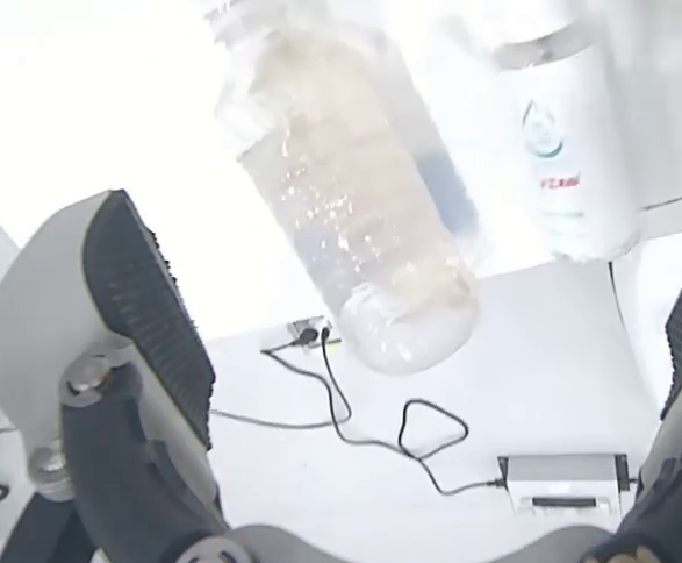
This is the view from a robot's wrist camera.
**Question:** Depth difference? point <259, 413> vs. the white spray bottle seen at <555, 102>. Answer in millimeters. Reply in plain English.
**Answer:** Close to 1268 mm.

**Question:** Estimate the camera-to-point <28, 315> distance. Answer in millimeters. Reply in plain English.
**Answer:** Depth: 103 mm.

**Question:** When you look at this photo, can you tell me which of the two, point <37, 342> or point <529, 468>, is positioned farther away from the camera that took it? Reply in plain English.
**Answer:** Point <529, 468> is more distant.

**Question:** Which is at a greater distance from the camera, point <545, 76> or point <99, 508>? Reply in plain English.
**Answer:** I'd go with point <545, 76>.

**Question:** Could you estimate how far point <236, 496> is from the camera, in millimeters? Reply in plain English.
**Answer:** Roughly 1703 mm from the viewpoint.

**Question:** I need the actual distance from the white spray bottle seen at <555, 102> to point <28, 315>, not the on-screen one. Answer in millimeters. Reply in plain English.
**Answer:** Just about 167 mm.

